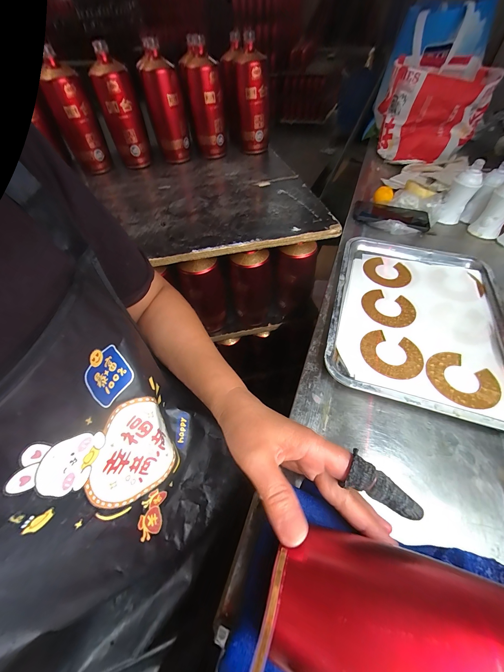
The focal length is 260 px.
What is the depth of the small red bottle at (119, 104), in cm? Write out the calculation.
Opposite edges: (96, 40), (142, 168)
Actual span ≈ 31.9 cm
Span in the image = √((142 - 96)² + (168 - 40)²) = 136 px
Depth = focal length · actual span / span in the image = 260 · 31.9 / 136 = 61.0 cm
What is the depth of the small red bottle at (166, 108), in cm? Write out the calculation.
Opposite edges: (147, 36), (181, 163)
Actual span ≈ 31.7 cm
Span in the image = √((181 - 147)² + (163 - 36)²) = 131 px
Depth = focal length · actual span / span in the image = 260 · 31.7 / 131 = 62.9 cm
